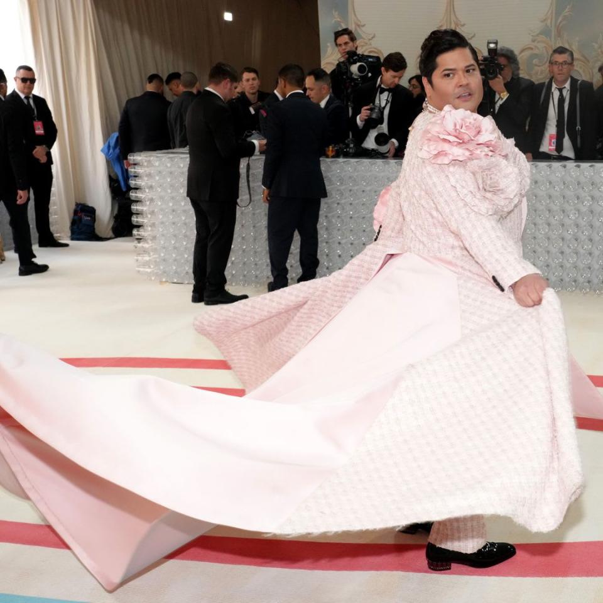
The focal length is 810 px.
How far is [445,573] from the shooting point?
2.16 m

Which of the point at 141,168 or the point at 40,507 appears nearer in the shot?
the point at 40,507

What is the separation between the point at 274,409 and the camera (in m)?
1.75

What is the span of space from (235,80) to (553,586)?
11.8 ft

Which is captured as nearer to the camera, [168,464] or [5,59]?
[168,464]

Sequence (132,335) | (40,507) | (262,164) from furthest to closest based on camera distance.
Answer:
(262,164)
(132,335)
(40,507)

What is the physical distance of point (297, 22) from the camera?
478 inches

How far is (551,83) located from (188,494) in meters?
4.83

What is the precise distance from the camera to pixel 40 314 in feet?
16.7

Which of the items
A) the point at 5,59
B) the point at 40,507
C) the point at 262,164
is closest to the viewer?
the point at 40,507

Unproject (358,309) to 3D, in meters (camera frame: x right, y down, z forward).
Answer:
(0.15, 0.02, 2.08)

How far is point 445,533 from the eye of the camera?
2139 millimetres

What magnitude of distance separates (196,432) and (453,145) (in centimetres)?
95

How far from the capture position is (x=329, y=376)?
199 cm

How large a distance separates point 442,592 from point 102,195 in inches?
275

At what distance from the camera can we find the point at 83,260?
6945 mm

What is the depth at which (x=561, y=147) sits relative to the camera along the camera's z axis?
5543mm

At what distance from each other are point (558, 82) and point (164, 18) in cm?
555

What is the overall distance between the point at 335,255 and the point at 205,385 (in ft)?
6.63

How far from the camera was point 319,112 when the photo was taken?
16.2 ft

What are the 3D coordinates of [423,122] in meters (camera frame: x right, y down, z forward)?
(0.33, -0.48, 2.18)

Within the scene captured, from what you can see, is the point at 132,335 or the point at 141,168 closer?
the point at 132,335

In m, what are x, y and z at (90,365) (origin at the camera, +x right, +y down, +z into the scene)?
(-1.03, 0.31, 3.97)
